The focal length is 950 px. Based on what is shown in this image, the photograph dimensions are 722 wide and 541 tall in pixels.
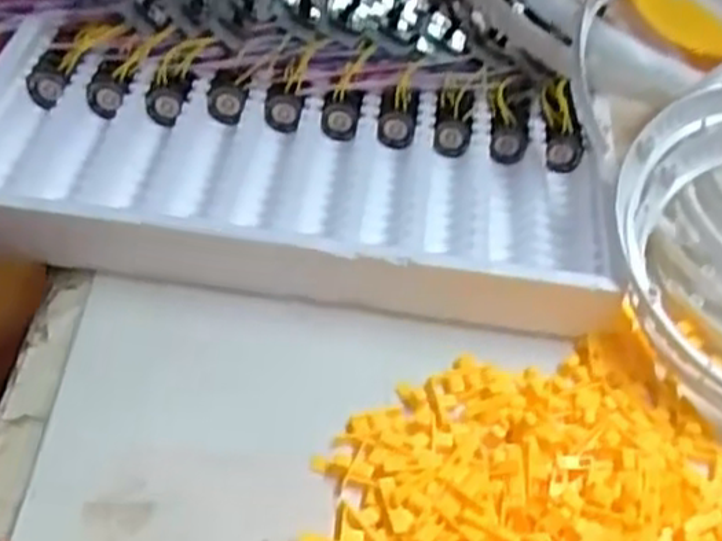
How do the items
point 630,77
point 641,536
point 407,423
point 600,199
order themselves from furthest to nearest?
point 630,77 → point 600,199 → point 407,423 → point 641,536

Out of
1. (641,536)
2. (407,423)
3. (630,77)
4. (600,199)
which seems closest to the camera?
(641,536)

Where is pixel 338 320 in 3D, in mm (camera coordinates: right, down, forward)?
(-11, 25, 466)

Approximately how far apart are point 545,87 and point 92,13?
270mm

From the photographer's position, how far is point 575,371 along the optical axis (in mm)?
454

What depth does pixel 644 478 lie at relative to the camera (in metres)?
0.402

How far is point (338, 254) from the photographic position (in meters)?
0.450

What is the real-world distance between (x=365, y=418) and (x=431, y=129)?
0.196 meters

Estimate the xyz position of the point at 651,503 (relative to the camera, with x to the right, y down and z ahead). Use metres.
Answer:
(0.121, 0.098, 0.392)

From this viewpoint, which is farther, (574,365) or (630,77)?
(630,77)

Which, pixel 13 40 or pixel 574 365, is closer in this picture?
pixel 574 365

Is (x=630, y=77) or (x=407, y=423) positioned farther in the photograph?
(x=630, y=77)

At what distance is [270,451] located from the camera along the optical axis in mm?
415

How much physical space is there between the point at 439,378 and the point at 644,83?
0.834 ft

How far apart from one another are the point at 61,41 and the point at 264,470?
304mm

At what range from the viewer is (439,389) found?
0.439 metres

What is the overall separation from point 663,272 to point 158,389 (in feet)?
0.883

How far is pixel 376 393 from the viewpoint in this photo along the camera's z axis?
1.433 feet

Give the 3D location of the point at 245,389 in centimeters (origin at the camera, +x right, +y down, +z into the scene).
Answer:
(-5.2, 5.4, 43.7)

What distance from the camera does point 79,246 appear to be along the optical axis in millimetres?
458

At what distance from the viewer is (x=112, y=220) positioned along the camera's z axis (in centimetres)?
45.1

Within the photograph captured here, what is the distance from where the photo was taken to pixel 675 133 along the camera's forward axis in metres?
0.483

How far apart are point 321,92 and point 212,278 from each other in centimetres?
14.8
